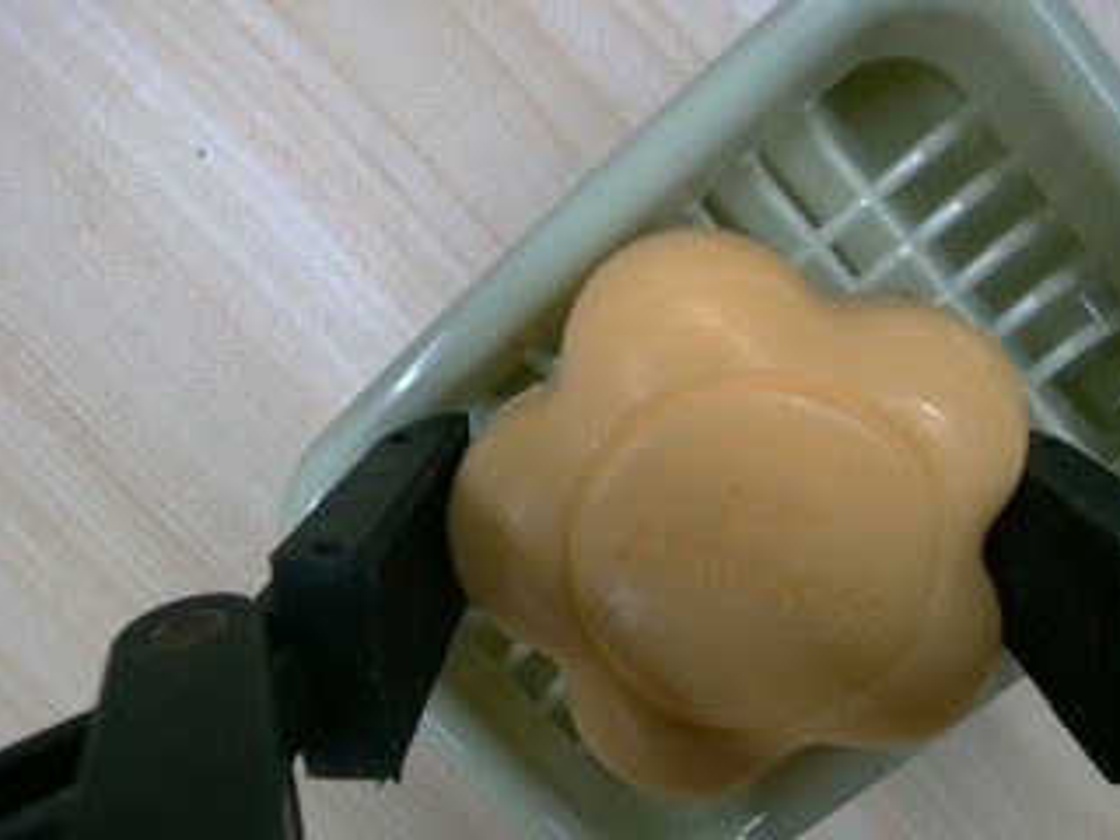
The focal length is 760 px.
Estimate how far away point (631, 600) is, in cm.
7.4
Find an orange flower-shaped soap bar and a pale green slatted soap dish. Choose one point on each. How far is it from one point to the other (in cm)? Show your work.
Orange flower-shaped soap bar: pixel (729, 498), depth ≈ 7.2 cm
Pale green slatted soap dish: pixel (922, 138), depth ≈ 11.1 cm
Gap in the image plane ≈ 5.9 cm
Depth gap = 11.1 − 7.2 = 3.9 cm
Total distance = √(gap in the image plane² + depth gap²) = √(5.9² + 3.9²) = 7.1 cm
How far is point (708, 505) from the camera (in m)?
0.072
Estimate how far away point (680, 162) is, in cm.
9.7
